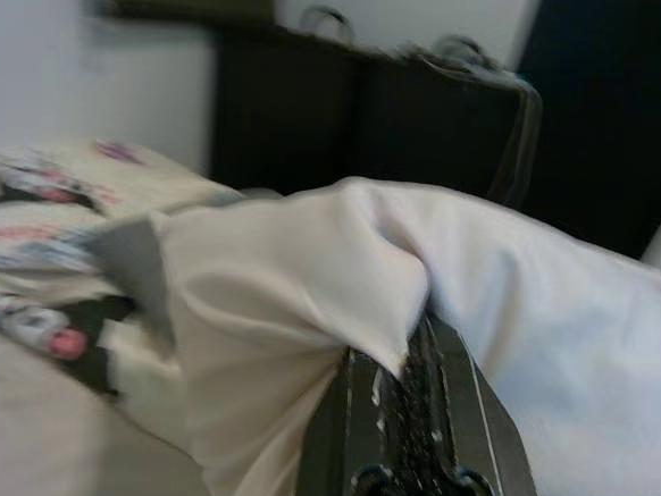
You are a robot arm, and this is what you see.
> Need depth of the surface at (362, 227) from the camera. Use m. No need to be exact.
That's 0.11 m.
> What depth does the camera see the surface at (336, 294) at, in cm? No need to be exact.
The surface at (336, 294) sits about 10 cm away.
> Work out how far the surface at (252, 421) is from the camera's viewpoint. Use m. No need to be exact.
It's 0.11 m away.
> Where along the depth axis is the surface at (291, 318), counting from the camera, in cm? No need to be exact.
Maybe 10 cm.
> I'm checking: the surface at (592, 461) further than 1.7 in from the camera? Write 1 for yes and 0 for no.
1
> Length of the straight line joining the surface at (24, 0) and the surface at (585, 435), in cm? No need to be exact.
~109 cm
